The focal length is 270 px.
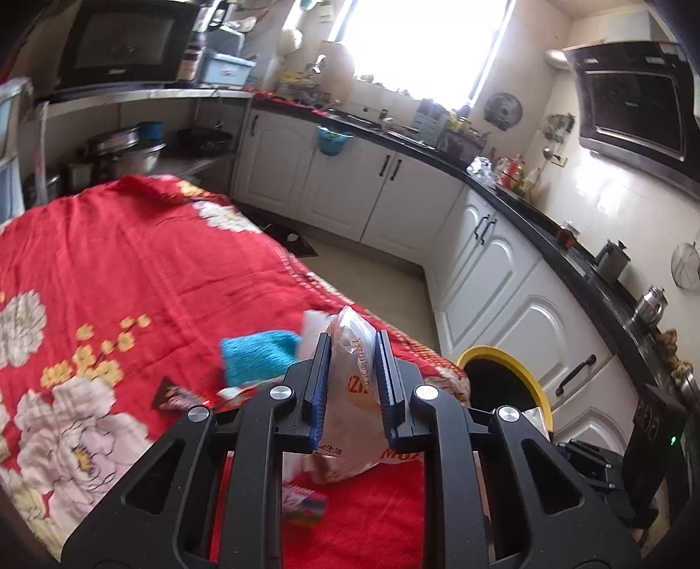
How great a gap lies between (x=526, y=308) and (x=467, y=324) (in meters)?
0.318

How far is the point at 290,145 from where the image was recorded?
1299 mm

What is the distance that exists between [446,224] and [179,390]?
1510mm

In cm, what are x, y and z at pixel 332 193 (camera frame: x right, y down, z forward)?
(-9.6, -50.8, 145.1)

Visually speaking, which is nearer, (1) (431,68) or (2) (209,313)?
(2) (209,313)

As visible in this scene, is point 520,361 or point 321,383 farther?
point 520,361

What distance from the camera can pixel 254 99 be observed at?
1.131 meters

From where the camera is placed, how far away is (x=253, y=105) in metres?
1.156

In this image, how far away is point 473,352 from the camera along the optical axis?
19.20 inches

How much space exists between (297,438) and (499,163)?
6.416 feet

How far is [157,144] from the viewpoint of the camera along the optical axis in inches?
26.53

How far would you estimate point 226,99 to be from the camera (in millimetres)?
1126

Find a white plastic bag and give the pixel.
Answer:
(355,394)

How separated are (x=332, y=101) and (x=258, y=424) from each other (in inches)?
77.67

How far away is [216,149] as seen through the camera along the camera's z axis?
44.41 inches

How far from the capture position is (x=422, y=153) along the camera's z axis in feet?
4.153

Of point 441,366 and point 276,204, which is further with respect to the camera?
point 276,204

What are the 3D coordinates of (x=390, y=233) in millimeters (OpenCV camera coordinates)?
(238, -298, 1562)
